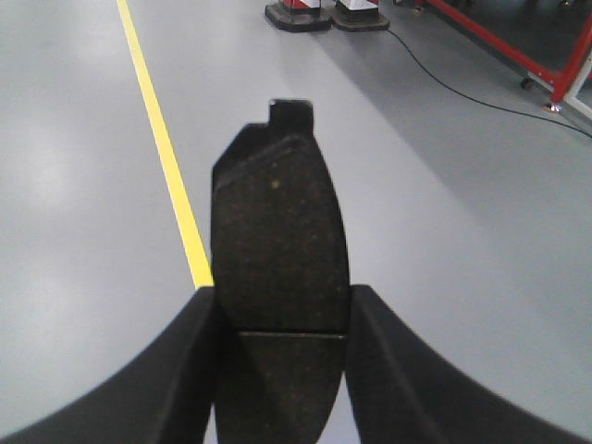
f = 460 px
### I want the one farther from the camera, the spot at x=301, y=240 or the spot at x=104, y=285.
the spot at x=104, y=285

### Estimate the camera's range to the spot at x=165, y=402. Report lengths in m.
0.07 meters

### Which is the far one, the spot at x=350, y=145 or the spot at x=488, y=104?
the spot at x=488, y=104

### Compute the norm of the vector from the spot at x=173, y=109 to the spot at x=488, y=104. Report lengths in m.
1.57 meters

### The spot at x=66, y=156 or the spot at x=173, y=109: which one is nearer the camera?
the spot at x=66, y=156

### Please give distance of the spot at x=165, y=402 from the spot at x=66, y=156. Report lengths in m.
1.84 meters

